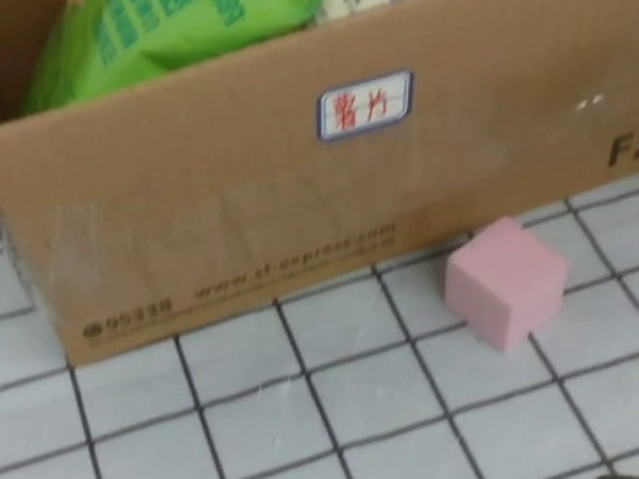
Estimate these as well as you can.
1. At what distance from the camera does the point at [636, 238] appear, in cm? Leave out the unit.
49.4
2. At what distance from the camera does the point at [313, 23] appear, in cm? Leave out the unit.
38.3
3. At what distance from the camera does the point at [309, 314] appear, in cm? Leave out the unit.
47.7
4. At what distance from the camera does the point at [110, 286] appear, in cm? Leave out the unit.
42.3
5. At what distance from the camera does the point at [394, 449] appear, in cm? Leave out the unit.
43.3
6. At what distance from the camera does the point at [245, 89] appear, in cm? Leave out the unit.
37.1
